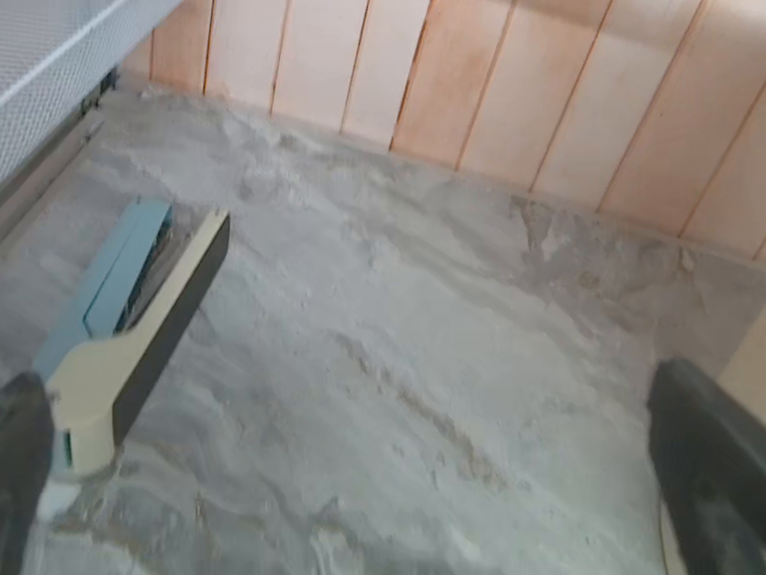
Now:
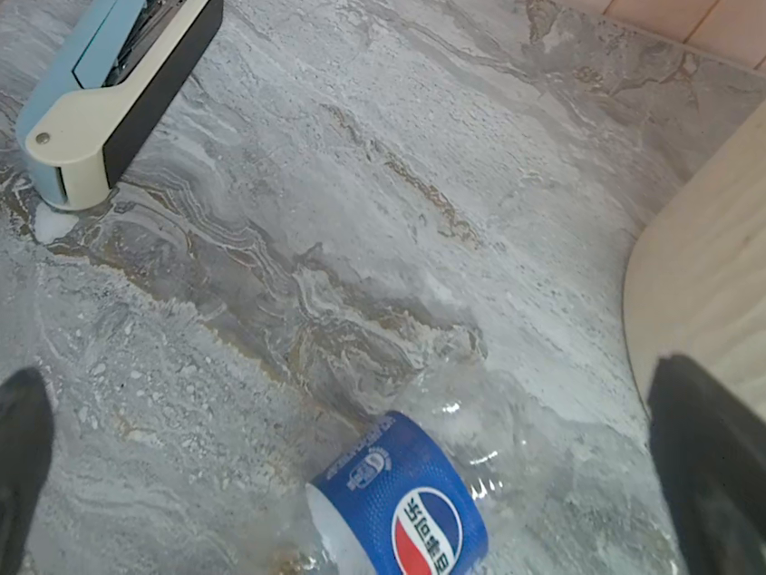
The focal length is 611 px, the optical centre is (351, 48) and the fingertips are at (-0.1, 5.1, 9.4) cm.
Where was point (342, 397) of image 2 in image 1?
out of view
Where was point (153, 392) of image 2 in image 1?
out of view
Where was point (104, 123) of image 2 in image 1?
[115, 377]
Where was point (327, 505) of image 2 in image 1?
out of view
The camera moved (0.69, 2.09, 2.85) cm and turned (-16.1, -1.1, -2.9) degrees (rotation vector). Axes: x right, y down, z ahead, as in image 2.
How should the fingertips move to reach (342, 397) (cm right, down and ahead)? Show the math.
In image 1: out of view, so can't triangulate
Depth by eye ≈ 28.5 cm
Right of the camera ≈ -0.4 cm
Down from the camera ≈ 15.2 cm
Offset = (right, down, depth) - fingertips = (-0.4, 15.2, 28.5) - (-0.1, 5.1, 9.4) = (-0.3, 10.1, 19.1) cm
Between the fingers? no
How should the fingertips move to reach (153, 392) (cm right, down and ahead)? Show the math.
In image 1: out of view, so can't triangulate
Depth by eye ≈ 26.9 cm
Right of the camera ≈ -8.7 cm
Down from the camera ≈ 14.1 cm
Offset = (right, down, depth) - fingertips = (-8.7, 14.1, 26.9) - (-0.1, 5.1, 9.4) = (-8.6, 9.0, 17.5) cm
Between the fingers? no
